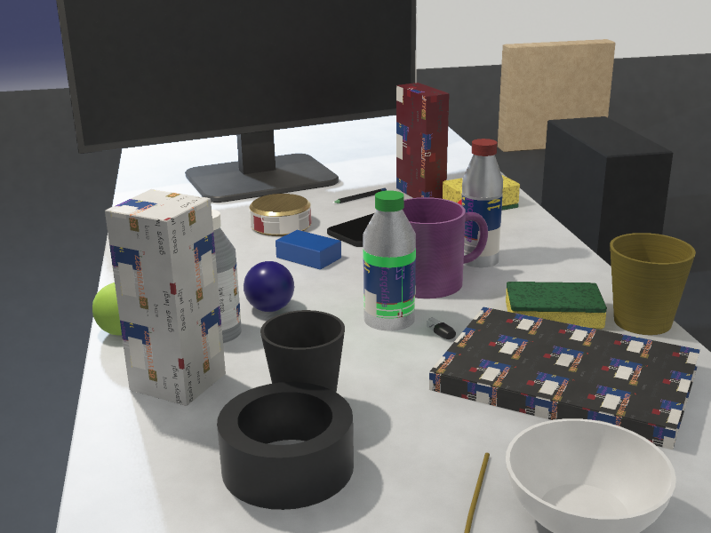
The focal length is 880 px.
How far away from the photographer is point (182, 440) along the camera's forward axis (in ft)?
2.49

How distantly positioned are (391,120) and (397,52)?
0.33 m

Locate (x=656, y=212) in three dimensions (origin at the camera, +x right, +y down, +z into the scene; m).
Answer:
(0.851, -0.152, 2.485)

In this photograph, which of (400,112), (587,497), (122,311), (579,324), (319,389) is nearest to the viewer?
(587,497)

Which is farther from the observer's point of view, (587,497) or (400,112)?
(400,112)

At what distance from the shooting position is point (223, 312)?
35.64 inches

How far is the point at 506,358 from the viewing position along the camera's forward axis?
84.0cm

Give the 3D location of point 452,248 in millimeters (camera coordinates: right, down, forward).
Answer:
(110, -21, 994)

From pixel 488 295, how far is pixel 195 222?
1.271ft

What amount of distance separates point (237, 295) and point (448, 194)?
0.46 m

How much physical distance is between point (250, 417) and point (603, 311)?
1.335ft

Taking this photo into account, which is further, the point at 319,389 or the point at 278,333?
the point at 278,333

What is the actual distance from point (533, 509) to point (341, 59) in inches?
37.19

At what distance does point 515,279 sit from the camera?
1054 mm

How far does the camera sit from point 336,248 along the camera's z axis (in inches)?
43.54

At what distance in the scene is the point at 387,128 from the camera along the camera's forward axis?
170.9 cm

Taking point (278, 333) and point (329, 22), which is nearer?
point (278, 333)

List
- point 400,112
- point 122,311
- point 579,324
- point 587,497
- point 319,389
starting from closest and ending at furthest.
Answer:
point 587,497 < point 319,389 < point 122,311 < point 579,324 < point 400,112

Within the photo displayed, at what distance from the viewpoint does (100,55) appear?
1.25 meters

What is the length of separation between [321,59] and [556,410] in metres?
0.80

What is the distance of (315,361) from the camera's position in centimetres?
74.9

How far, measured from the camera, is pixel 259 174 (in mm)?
1417

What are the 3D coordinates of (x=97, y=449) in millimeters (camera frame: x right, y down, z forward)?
(-220, 156, 748)
